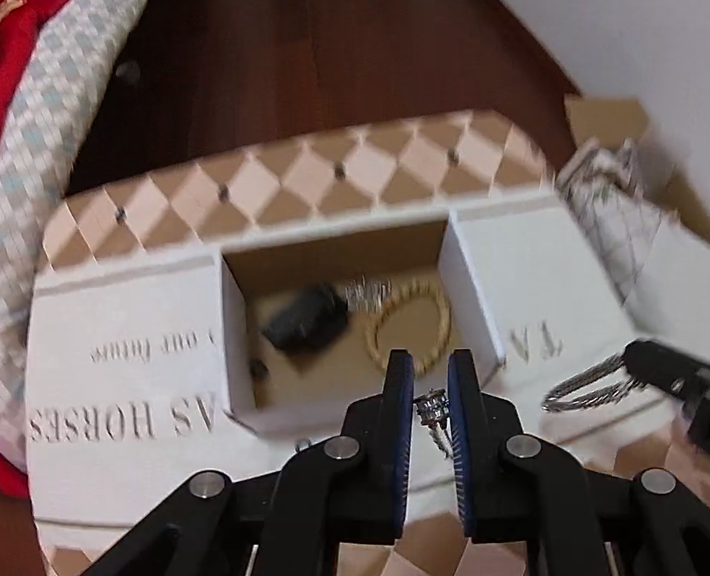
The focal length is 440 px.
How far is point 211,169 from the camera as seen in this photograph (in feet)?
1.47

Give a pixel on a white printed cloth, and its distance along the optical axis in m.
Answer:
(125, 356), 0.353 m

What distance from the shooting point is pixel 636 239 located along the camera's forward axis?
2.229ft

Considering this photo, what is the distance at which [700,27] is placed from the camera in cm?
57.2

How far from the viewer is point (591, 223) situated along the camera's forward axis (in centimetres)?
72.4

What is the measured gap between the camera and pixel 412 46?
1311 mm

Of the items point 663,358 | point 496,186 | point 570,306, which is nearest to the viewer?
point 663,358

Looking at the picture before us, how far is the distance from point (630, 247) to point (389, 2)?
139.1 centimetres

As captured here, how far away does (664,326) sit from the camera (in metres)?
0.61

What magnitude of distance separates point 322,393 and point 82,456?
0.750ft

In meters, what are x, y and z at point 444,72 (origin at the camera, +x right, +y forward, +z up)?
(0.266, 1.239, 0.679)

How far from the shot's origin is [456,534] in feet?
0.92

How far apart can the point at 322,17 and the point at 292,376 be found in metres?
1.52

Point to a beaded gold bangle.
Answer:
[410, 327]

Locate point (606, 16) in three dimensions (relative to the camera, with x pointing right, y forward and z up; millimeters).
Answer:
(646, 857, 721)

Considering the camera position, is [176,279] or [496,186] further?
[496,186]

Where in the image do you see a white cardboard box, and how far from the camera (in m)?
[239,398], 0.289 m

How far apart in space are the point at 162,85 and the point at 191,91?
0.14m

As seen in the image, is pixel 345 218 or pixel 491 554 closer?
pixel 491 554

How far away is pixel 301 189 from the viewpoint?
43.1cm
